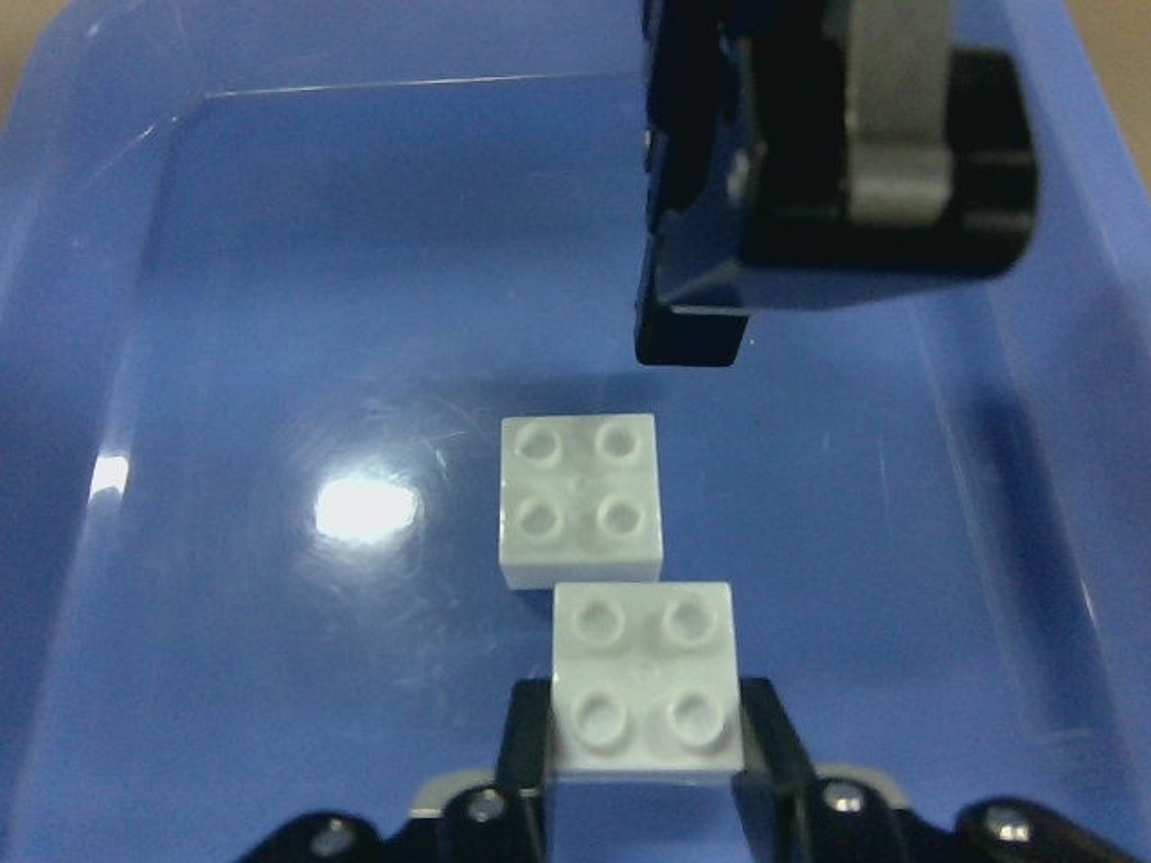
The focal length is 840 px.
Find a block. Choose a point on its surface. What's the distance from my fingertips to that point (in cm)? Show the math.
Where the fingertips would meet: at (640, 732), depth: about 16.0 cm
Block: at (578, 475), depth: about 16.6 cm
Forward = object depth - fingertip depth = 16.6 - 16.0 = 0.6 cm
Right of the fingertips: about -1.2 cm
Down from the fingertips: about -4.9 cm
Total distance = sqrt(forward^2 + right^2 + down^2) = sqrt(0.6^2 + (-1.2)^2 + (-4.9)^2) = 5.1 cm
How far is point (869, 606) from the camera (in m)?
0.175
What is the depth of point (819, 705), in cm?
16.7
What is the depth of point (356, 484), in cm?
19.1
